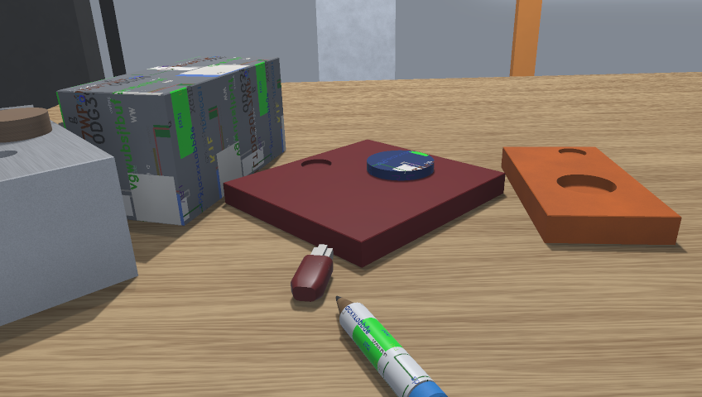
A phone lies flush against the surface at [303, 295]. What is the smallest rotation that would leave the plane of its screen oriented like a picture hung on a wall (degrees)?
0
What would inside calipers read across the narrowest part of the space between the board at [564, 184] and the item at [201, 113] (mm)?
216
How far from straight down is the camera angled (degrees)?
68
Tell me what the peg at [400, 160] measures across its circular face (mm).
55
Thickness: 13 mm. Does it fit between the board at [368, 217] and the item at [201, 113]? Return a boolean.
False
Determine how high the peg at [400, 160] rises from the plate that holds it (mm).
8
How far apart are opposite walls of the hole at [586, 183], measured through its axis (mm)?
40
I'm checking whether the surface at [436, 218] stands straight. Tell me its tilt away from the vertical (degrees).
0
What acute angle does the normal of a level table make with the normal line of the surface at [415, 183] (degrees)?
2
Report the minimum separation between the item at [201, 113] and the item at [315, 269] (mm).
112
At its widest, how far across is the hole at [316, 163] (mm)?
26
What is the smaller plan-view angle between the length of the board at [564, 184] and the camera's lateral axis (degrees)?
85
